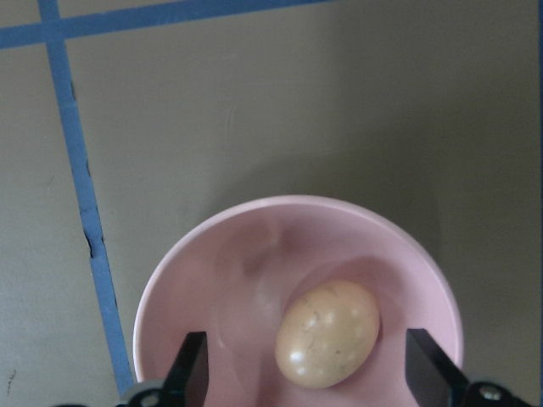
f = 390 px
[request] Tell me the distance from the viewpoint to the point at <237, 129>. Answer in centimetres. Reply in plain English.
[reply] Close to 19.7 centimeters.
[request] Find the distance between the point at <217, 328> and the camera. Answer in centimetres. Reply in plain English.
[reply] It's about 20.0 centimeters away.
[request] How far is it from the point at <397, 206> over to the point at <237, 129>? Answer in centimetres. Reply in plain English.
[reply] Close to 9.1 centimeters.
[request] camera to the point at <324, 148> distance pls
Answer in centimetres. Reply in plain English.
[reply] It's 19.8 centimeters away.
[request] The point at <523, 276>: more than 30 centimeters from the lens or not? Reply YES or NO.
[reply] NO
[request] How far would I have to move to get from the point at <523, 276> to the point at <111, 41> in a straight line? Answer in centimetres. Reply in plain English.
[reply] That's roughly 24.3 centimeters.
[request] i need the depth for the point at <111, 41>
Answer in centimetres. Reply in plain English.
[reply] Its depth is about 19.2 centimeters.
